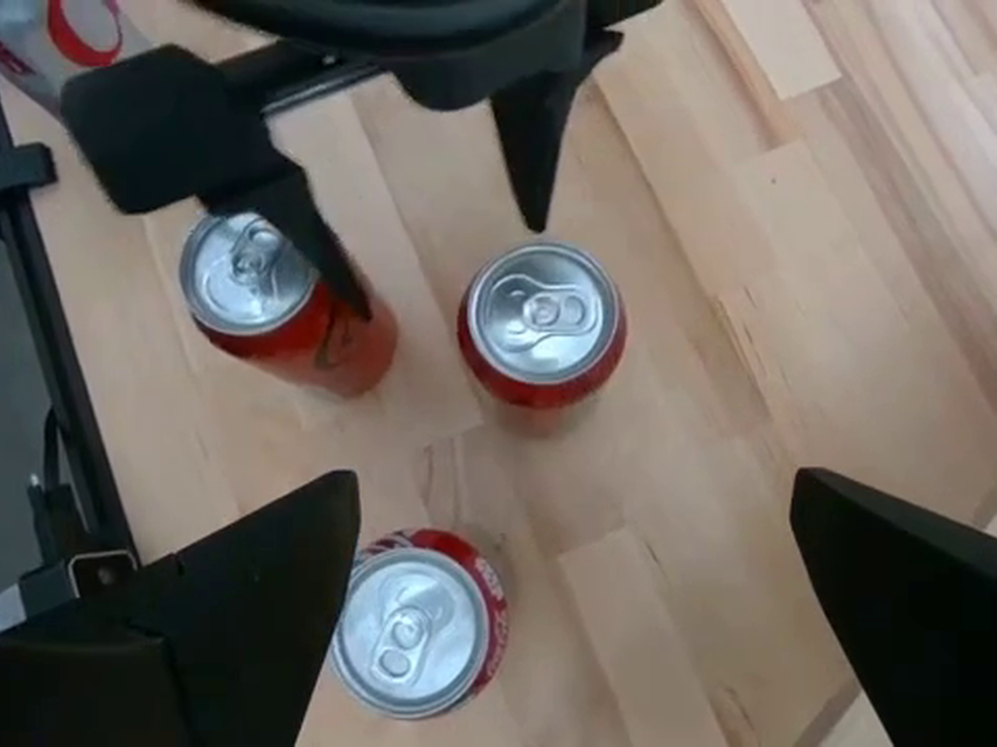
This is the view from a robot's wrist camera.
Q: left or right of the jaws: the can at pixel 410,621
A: Left for the can at pixel 410,621.
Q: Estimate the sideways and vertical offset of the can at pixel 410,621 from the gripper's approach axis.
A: The gripper should go 47 millimeters left and 98 millimeters down.
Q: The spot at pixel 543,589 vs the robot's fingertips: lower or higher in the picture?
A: In the picture, the spot at pixel 543,589 appears lower than the robot's fingertips.
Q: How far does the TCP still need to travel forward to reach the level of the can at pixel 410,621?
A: 84 millimeters along the approach axis.
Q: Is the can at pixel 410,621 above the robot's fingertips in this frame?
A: No.
